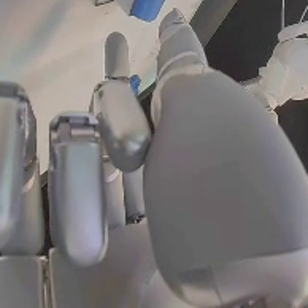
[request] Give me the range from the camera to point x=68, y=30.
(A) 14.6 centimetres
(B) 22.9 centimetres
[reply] (A)
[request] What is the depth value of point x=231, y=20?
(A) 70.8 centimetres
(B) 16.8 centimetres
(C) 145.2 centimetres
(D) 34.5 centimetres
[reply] (A)
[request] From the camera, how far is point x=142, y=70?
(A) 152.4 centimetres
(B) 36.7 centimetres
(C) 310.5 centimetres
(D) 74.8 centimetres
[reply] (B)
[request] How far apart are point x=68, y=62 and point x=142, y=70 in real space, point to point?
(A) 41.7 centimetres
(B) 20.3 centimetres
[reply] (B)
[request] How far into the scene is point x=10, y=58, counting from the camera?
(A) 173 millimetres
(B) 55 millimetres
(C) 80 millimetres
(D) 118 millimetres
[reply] (D)
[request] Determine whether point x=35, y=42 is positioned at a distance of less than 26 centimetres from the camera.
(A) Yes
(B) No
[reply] (A)
